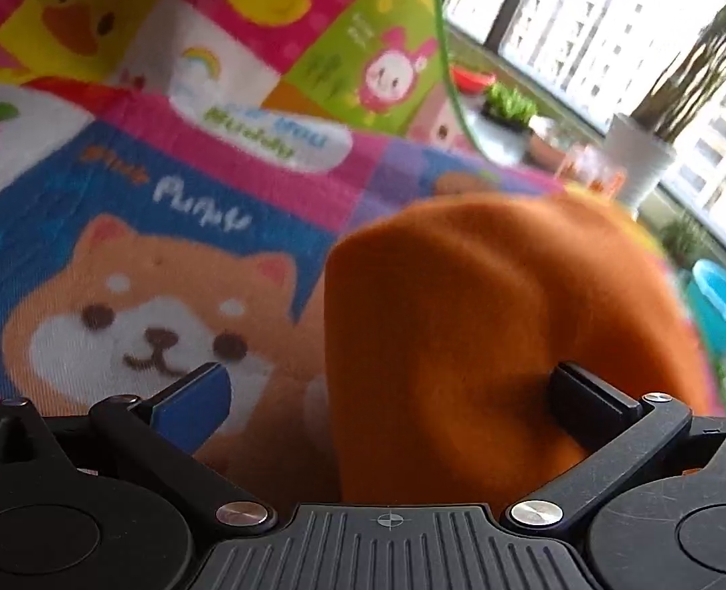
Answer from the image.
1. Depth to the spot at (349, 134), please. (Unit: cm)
approx. 39.1 cm
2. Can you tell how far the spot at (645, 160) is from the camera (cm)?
approx. 154.3 cm
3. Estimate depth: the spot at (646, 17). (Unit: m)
approx. 1.879 m
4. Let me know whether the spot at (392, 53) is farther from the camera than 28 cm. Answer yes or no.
yes
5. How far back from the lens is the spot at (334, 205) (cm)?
approx. 33.0 cm
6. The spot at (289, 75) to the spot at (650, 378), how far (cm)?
approx. 55.4 cm
